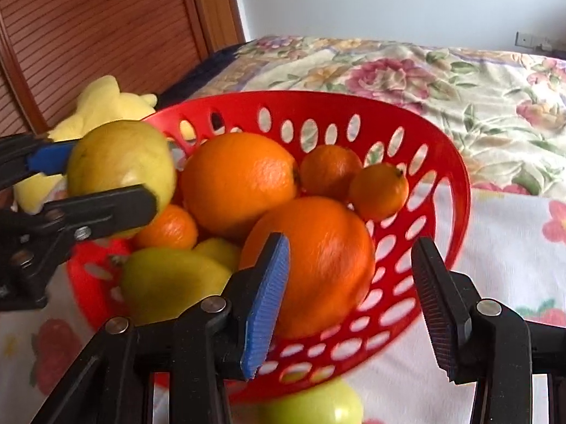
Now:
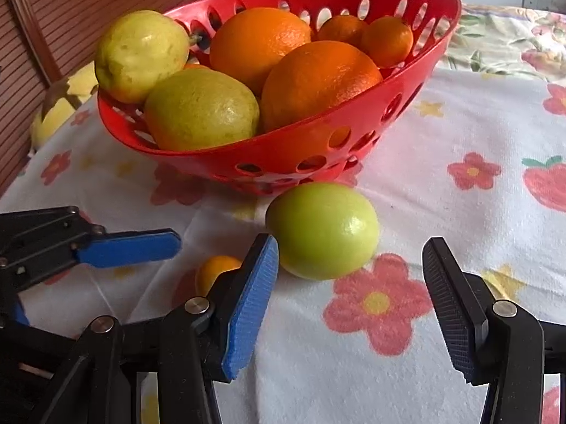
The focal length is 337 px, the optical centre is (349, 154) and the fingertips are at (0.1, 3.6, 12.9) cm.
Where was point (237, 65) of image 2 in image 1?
[215, 213]
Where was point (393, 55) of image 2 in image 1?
[385, 212]
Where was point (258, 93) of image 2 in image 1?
[239, 248]
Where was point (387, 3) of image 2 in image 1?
[381, 129]
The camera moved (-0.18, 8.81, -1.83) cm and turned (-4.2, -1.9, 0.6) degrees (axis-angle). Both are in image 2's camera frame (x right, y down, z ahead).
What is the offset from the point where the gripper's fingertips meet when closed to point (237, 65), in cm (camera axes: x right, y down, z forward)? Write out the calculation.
Same point in image 1: (215, 213)
Lens distortion: too large to triangulate
Depth ≈ 22.7 cm
Right of the camera ≈ -8.1 cm
Down from the camera ≈ -6.5 cm
From the fingertips = (right, down, depth) − fingertips = (-8.1, -6.5, 22.7) − (0.1, 3.6, 12.9) = (-8.2, -10.1, 9.8) cm
Between the fingers? no
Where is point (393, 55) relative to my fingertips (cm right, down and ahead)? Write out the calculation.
Same point in image 1: (385, 212)
Lens distortion: small
Without the rotation = (385, 212) rotated by (4.2, 1.9, -0.6) degrees = (396, 187)
Shift in y = 187 − 55 = 132 px
Pixels from centre = 187 − 154 = 33 px
Depth = (focal length × move down − pixels from centre × move ahead) ÷ shift = (337 × 8.81 − 33 × (-1.83)) ÷ 132 = (2968.97 − (-60.39)) ÷ 132 = 3029.36 ÷ 132 = 22.9 cm
Right of the camera ≈ 3.1 cm
Down from the camera ≈ -7.1 cm
From the fingertips = (right, down, depth) − fingertips = (3.1, -7.1, 22.9) − (0.1, 3.6, 12.9) = (3.0, -10.7, 10.0) cm
Between the fingers? no
